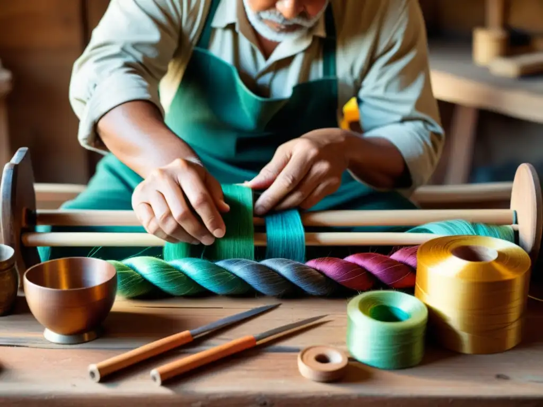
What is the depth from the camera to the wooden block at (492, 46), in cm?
225.8
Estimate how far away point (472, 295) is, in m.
0.91
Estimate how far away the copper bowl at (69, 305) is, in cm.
91.4
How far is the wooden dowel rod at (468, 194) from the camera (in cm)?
175.0
